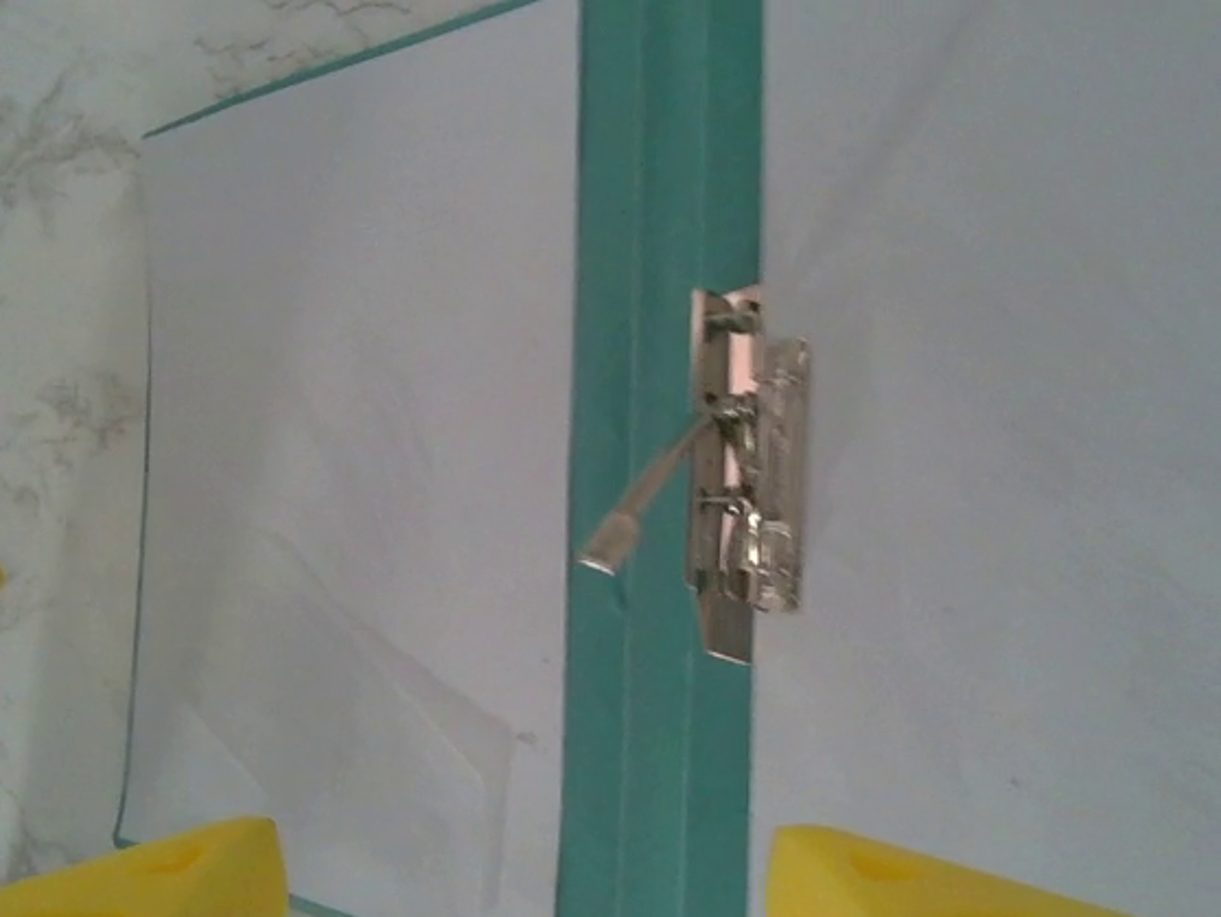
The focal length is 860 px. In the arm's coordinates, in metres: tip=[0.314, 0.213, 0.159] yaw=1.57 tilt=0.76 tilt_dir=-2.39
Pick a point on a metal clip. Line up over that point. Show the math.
Metal clip: at (747, 436)
Going straight down, the gripper lands at: (843, 724)
Gap right in the image ≈ -0.021 m
Gap up in the image ≈ 0.074 m
Image right, in the arm's axes = (cos(yaw), sin(yaw)) = (cos(1.57), sin(1.57)) = (0.001, 1.000)
Image up, in the arm's axes = (-sin(yaw), cos(yaw)) = (-1.000, 0.001)
Move = gap right × image right + gap up × image up = -0.021 × (0.001, 1.000) + 0.074 × (-1.000, 0.001) = (-0.074, -0.021) m
Target = tip + move = (0.314, 0.213) + (-0.074, -0.021) = (0.240, 0.192) m
Length of the move = √((-0.074)² + (-0.021)²) = 0.077 m
Lined up before moving (within 0.02 m)? 0.077 ≥ 0.02, so no
